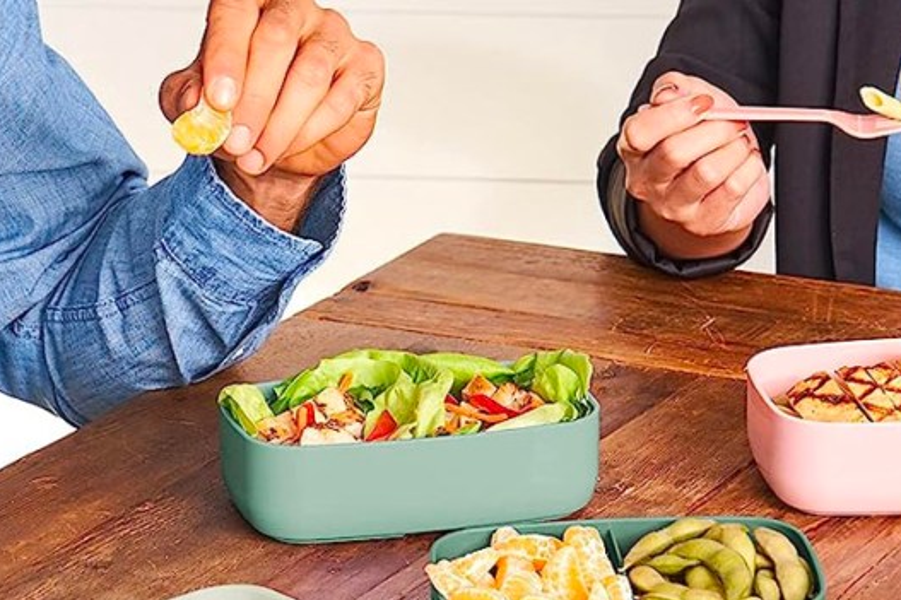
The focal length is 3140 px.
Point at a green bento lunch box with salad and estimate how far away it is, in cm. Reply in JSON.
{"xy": [411, 443], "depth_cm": 145.4}
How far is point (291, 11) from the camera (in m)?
1.53
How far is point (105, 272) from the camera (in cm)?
169.3
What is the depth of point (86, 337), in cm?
169.9
